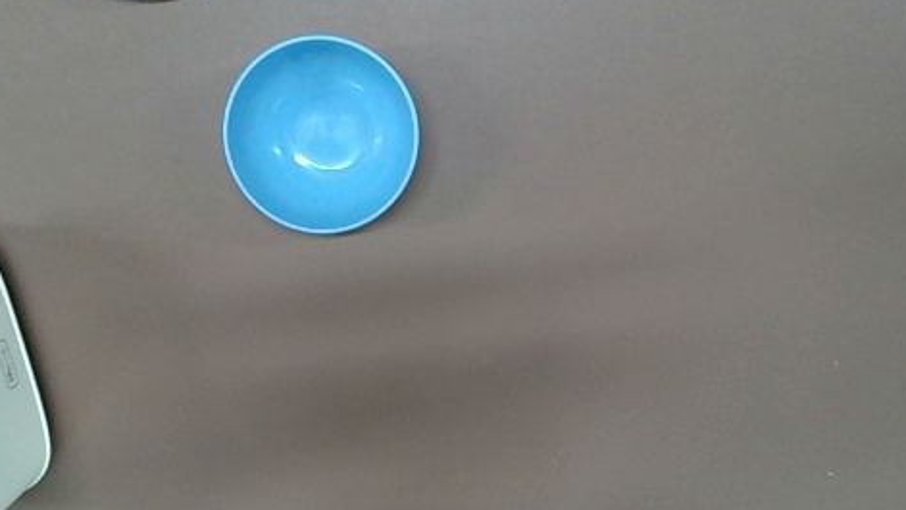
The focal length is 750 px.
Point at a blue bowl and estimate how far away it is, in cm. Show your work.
Position in the image: (322, 118)
Edges: (321, 35), (321, 231)
Apparent span = 231 - 35 = 196 px
Actual span: about 13.6 cm
Depth = focal length * actual span / apparent span = 750 * 13.6 / 196 = 52.0 cm
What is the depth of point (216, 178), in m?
0.57
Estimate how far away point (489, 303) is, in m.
0.59
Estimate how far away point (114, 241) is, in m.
0.58
